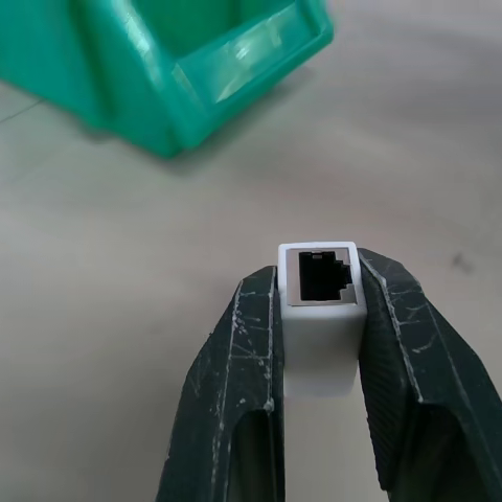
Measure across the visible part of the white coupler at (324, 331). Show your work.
Actual size ≈ 3.4 cm
Opposite edges: (319, 242), (328, 394)
Size in the image = √((328 - 319)² + (394 - 242)²) = 152 px
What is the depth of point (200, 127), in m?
0.151
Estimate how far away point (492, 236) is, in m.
0.160
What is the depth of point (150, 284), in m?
0.132
